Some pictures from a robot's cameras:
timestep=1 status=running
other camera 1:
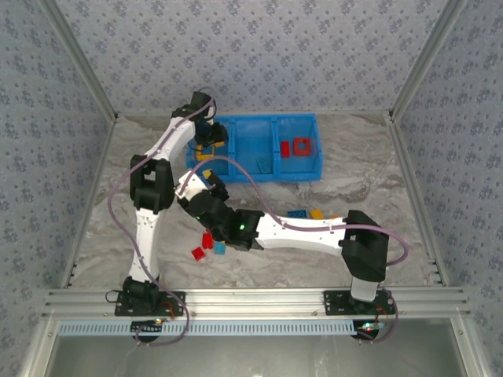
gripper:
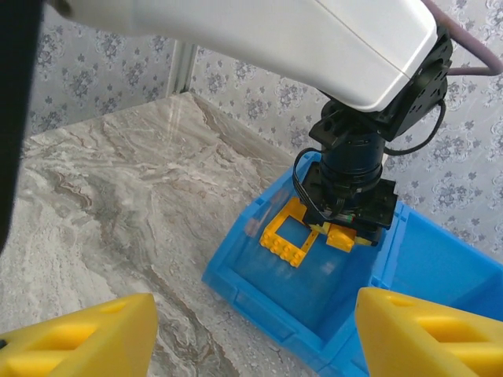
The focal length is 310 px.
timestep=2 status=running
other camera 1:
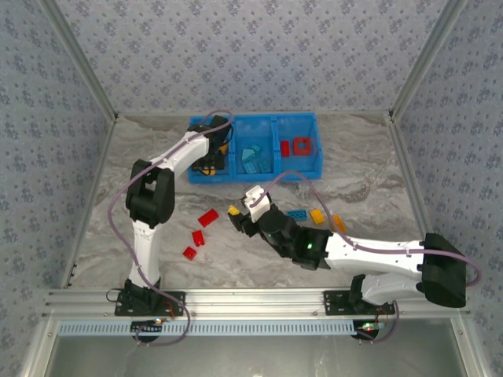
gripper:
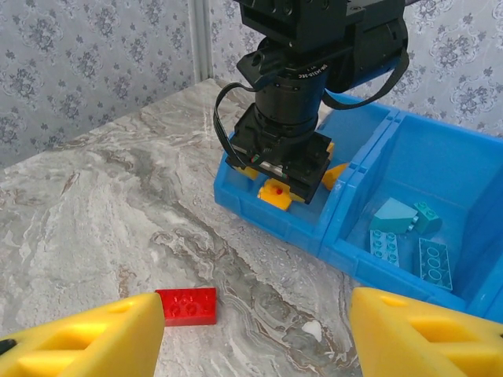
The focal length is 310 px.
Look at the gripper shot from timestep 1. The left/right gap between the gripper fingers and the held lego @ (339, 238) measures 10.1 centimetres to the right.
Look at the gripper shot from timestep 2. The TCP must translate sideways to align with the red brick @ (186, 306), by 6.6 centimetres to the left.
